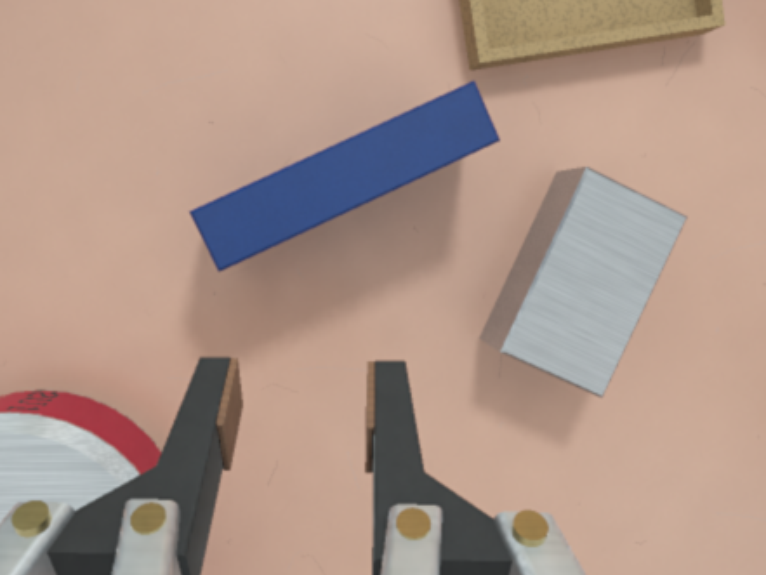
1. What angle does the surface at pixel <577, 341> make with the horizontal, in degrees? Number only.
0
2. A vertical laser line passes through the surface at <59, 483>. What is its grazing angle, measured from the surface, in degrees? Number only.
90
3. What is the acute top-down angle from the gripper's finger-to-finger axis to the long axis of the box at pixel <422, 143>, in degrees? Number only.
26
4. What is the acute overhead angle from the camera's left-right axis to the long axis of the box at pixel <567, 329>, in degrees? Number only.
65
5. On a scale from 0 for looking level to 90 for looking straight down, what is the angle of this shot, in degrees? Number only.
81
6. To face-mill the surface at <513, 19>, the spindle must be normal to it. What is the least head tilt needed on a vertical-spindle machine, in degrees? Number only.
0
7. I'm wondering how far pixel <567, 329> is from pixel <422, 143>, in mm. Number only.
71
